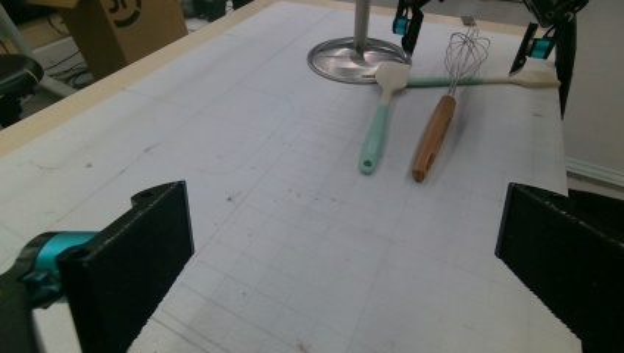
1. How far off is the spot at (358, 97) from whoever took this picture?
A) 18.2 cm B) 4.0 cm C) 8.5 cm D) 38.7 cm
D)
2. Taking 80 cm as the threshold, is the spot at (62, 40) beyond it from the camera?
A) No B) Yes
B)
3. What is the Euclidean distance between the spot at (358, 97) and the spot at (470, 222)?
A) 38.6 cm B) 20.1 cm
B)
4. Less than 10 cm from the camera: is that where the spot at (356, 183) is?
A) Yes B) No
B)
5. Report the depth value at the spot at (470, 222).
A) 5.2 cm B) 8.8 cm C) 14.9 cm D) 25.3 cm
D)
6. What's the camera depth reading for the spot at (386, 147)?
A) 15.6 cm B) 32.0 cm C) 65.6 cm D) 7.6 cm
B)
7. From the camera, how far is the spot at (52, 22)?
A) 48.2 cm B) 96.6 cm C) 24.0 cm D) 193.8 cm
D)
